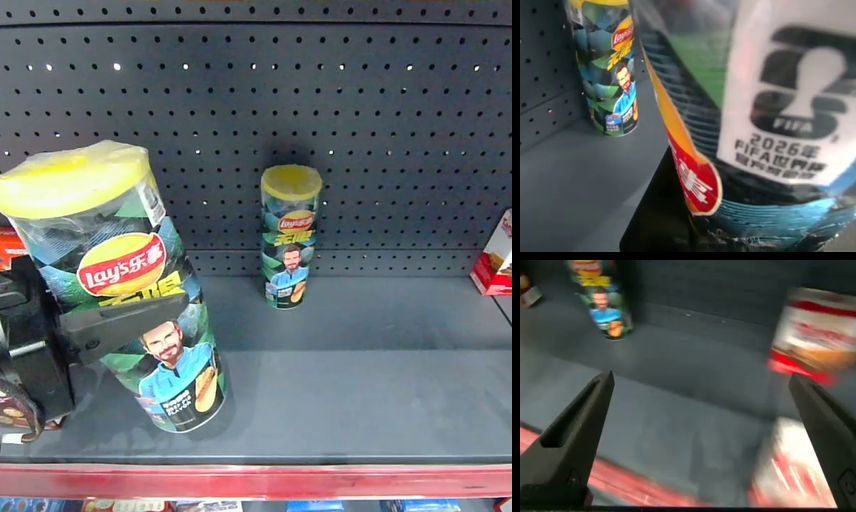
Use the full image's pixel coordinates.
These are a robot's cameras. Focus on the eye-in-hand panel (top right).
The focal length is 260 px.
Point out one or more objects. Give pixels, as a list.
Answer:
- held can [794,125]

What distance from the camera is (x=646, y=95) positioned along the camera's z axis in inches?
18.00

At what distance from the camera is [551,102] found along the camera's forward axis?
0.342m

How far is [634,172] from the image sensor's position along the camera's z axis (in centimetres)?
35.3

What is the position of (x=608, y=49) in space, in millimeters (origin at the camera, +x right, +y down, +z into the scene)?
(-78, -76, 272)

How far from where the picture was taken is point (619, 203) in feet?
1.048

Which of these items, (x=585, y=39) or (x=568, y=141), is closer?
(x=585, y=39)

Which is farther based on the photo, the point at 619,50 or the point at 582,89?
the point at 582,89

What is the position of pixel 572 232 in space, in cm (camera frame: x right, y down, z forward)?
(-12.3, 11.5, 29.1)

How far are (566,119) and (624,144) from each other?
0.277ft

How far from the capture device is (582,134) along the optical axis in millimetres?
385

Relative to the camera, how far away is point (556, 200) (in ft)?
1.030

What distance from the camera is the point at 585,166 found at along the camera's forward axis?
35.0 centimetres

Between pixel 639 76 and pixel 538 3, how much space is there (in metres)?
0.205

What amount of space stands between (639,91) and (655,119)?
2.66 inches

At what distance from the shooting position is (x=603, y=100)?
31.9 cm

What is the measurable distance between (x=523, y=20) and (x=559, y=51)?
0.052 meters
